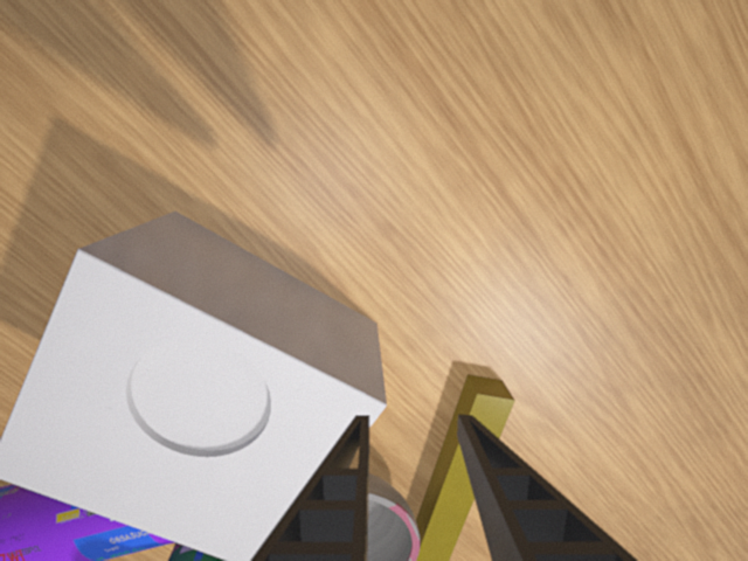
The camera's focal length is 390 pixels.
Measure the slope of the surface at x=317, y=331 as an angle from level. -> 90°
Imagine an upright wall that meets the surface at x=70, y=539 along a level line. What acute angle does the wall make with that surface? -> 73°
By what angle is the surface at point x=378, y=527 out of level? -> 38°
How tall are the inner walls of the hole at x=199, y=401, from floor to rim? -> 4 millimetres
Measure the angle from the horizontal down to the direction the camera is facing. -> 70°
